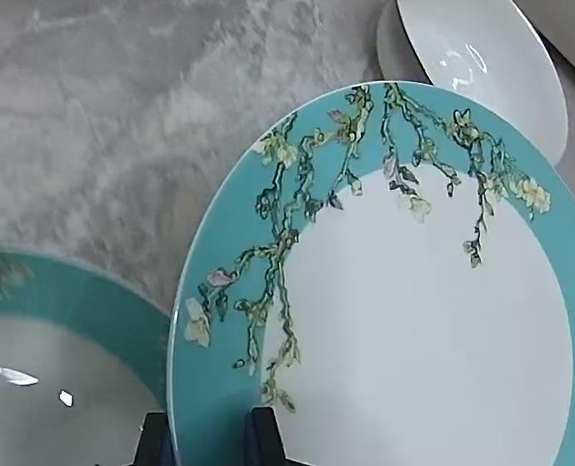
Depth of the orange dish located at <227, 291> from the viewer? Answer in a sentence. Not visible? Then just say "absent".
absent
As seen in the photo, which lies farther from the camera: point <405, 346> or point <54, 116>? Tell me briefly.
Point <54, 116>.
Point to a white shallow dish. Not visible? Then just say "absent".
<476, 45>
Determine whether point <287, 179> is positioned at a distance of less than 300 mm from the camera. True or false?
True.
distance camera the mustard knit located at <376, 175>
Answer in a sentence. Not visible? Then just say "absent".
absent
